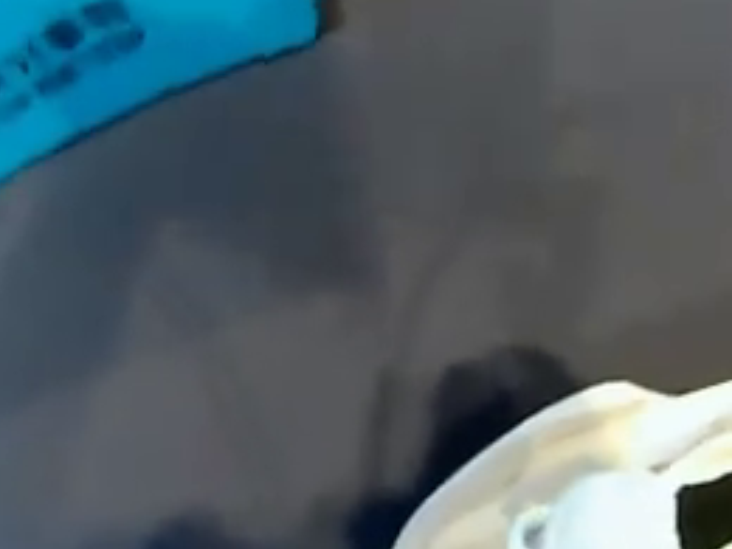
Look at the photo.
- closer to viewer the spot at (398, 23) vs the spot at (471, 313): The spot at (471, 313)
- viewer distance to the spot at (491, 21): 12 inches
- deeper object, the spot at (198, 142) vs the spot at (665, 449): The spot at (198, 142)
